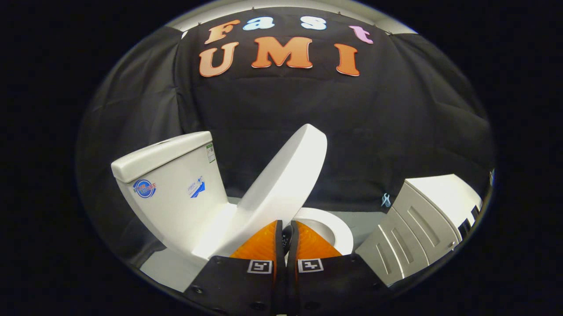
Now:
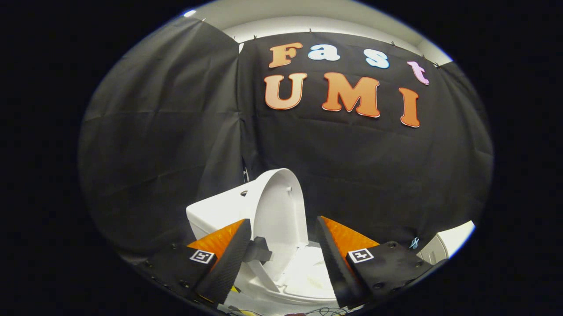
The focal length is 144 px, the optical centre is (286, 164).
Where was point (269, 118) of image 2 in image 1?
[204, 86]
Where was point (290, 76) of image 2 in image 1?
[223, 47]
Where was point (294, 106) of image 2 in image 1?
[225, 70]
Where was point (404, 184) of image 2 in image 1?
[353, 133]
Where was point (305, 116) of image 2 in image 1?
[236, 77]
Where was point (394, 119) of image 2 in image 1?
[330, 69]
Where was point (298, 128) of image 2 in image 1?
[230, 90]
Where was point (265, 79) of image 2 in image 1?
[200, 54]
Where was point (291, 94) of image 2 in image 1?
[223, 61]
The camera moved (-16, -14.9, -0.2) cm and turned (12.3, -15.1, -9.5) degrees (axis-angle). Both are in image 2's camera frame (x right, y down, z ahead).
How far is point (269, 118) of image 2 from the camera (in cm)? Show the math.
Same point in image 1: (204, 86)
Lens distortion: too large to triangulate
Estimated depth ≈ 114.4 cm
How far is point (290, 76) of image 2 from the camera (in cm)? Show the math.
Same point in image 1: (223, 47)
Lens distortion: too large to triangulate
Estimated depth ≈ 99.2 cm
